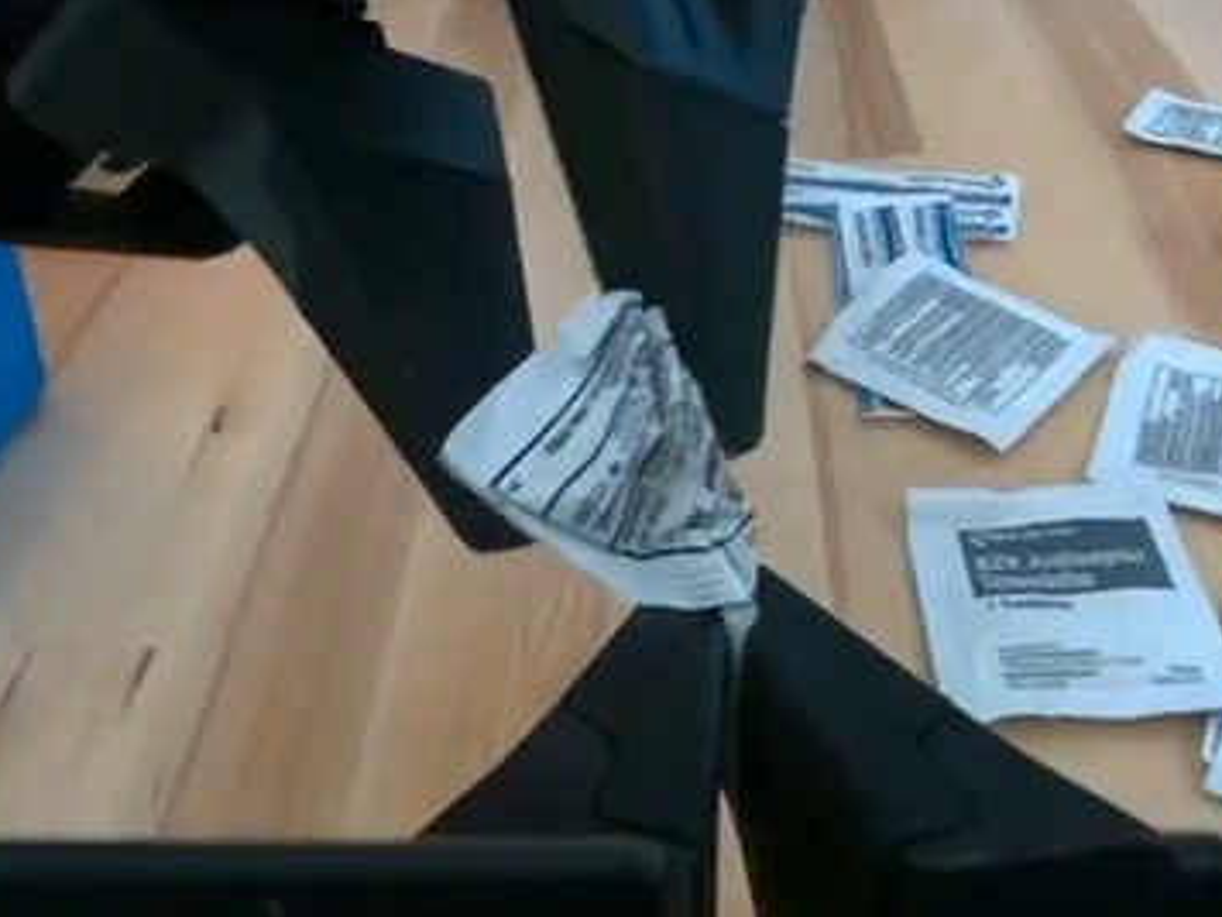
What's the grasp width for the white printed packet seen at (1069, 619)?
5.3 centimetres
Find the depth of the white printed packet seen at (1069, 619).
20.9 centimetres
